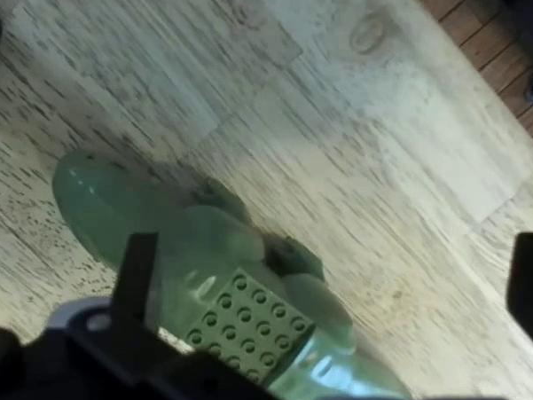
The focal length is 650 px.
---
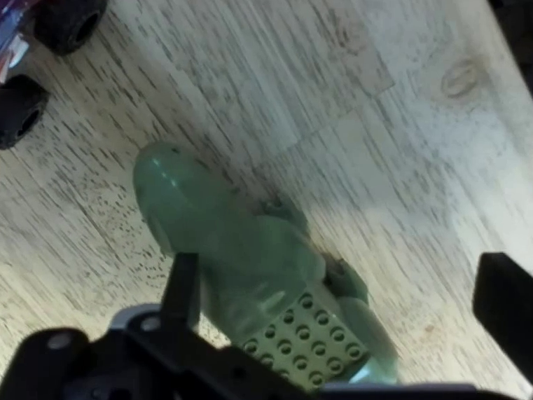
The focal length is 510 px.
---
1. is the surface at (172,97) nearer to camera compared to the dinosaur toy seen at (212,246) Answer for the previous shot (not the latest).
no
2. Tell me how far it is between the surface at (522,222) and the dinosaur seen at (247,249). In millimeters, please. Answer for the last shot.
123mm
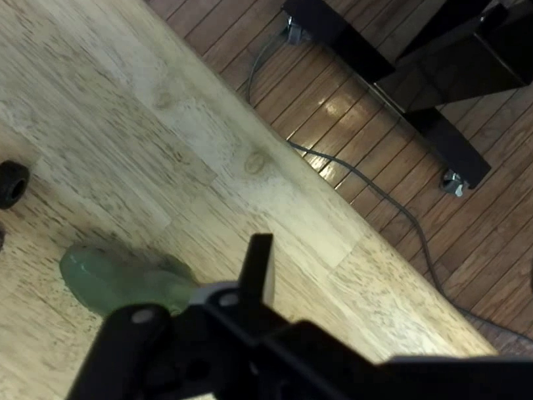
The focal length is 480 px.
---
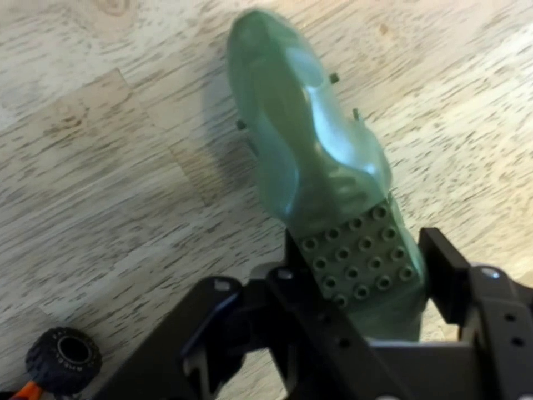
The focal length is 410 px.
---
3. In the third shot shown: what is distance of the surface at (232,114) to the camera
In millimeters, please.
312mm
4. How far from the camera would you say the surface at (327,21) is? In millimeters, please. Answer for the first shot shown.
239mm
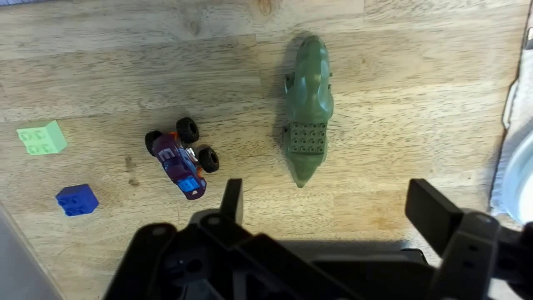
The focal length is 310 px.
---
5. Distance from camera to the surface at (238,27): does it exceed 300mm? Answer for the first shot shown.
no
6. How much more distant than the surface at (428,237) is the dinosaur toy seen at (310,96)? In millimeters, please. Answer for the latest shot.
116mm
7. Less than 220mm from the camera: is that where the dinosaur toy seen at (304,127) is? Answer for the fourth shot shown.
yes
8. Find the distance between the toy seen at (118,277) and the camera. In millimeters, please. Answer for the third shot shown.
271mm
